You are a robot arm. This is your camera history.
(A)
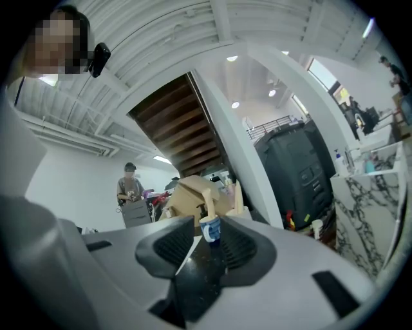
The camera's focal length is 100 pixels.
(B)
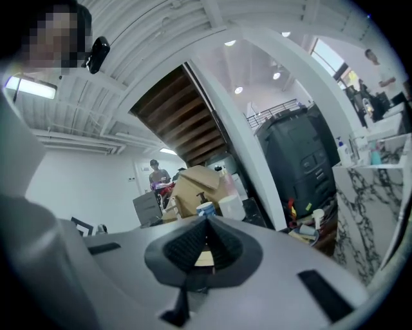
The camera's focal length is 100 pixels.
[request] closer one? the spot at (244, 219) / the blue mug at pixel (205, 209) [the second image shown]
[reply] The spot at (244, 219)
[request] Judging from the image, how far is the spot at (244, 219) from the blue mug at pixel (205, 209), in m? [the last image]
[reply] 0.16 meters
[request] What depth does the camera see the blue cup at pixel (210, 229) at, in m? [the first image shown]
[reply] 0.30 meters
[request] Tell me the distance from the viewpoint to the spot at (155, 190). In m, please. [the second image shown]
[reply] 0.94 meters
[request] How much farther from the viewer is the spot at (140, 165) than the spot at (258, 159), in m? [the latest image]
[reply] 1.91 meters
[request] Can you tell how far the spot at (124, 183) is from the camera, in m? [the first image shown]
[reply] 1.38 meters
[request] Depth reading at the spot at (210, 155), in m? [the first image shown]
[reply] 2.38 meters
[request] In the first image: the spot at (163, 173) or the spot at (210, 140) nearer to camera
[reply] The spot at (210, 140)
